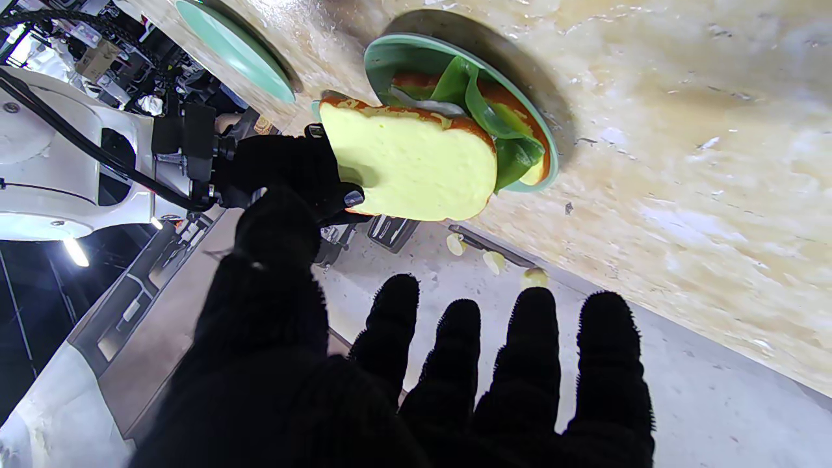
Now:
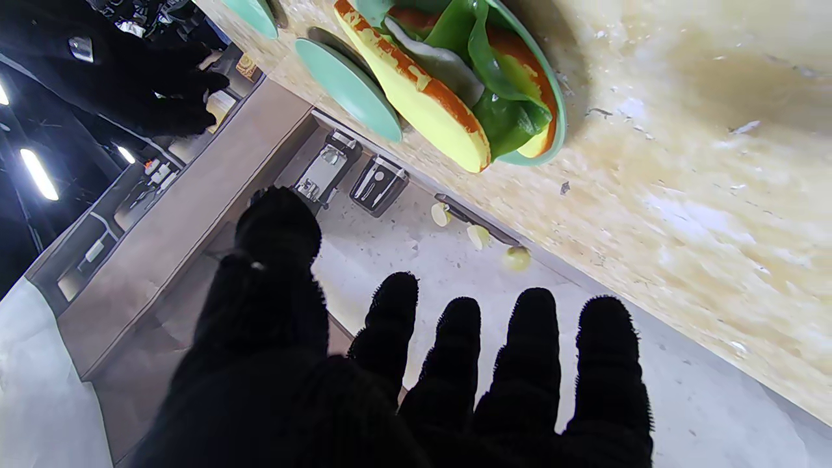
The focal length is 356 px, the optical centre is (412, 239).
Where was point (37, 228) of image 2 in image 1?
[69, 295]
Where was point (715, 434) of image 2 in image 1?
[758, 438]
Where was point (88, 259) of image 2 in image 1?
[126, 318]
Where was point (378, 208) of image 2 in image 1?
[396, 244]
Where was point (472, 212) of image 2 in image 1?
[487, 240]
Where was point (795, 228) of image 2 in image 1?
[777, 223]
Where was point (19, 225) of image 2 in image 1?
[53, 294]
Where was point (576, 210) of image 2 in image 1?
[583, 228]
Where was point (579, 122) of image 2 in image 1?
[570, 150]
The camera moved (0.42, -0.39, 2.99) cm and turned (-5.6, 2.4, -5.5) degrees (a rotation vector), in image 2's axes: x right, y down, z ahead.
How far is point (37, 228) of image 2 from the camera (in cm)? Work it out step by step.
Same point in image 1: (69, 295)
Lens distortion: small
Corrected for the turn = (69, 295) rotated by (5.6, -2.4, 5.5) degrees = (39, 227)
Disparity in x = 39 - 37 = 2 px, too small to triangulate
Estimated depth ≈ 289.8 cm
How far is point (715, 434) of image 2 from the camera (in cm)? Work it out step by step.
Same point in image 1: (758, 438)
Lens distortion: too large to triangulate
Estimated depth ≈ 43.8 cm
